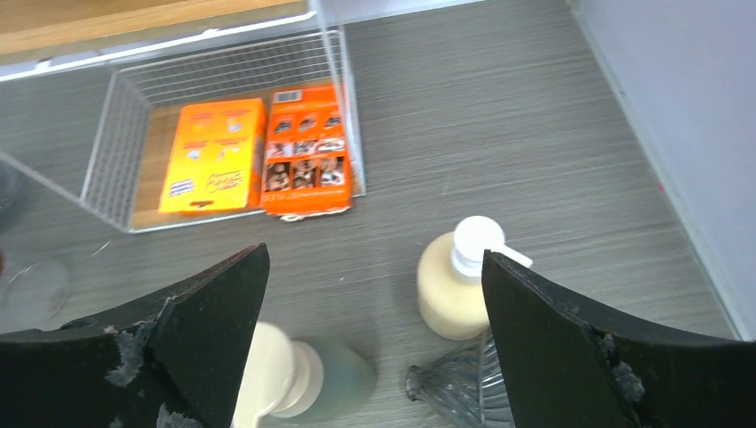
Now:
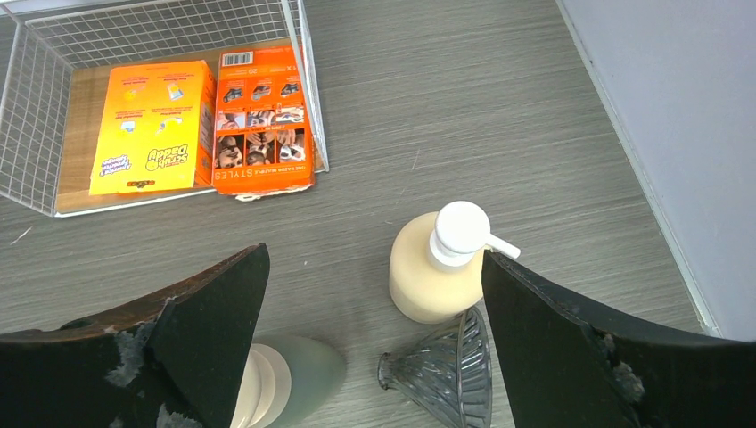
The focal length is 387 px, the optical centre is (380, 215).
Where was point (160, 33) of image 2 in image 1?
[224, 76]
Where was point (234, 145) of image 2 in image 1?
[282, 171]
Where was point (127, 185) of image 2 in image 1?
[190, 204]
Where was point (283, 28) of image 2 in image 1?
[327, 69]
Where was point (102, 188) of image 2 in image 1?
[170, 207]
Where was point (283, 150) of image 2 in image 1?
[324, 175]
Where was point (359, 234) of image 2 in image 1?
[392, 254]
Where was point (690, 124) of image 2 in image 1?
[722, 150]
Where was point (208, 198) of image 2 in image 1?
[257, 218]
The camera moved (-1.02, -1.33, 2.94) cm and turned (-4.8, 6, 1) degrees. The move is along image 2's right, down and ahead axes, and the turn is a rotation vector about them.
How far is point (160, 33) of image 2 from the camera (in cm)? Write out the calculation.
Match in image 1: (224, 76)
Lens distortion: small
With the camera's turn undone = (224, 76) rotated by (4.8, -6, -1) degrees = (165, 33)
Disparity in x = 165 - 160 = 5 px, too small to triangulate
Depth by eye ≈ 49.8 cm
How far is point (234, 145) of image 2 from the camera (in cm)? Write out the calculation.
Match in image 1: (282, 171)
Lens distortion: small
With the camera's turn undone = (282, 171) rotated by (4.8, -6, -1) degrees = (235, 138)
Disparity in y = 138 - 145 = -7 px, too small to triangulate
Depth by eye ≈ 40.2 cm
